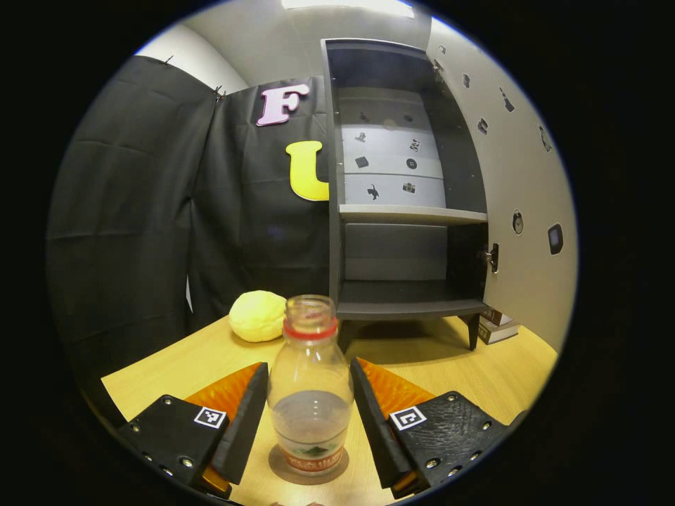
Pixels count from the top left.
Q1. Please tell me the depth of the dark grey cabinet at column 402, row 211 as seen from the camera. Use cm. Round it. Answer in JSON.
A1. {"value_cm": 40}

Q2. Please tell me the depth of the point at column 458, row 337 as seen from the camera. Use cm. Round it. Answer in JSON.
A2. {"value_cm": 51}

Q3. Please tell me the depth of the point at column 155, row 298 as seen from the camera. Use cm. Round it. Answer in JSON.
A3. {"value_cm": 74}

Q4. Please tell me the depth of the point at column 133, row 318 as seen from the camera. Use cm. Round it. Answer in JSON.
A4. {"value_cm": 61}

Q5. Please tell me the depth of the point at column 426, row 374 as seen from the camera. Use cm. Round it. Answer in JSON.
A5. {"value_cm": 36}

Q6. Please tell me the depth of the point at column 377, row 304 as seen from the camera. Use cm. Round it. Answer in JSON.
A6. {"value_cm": 46}

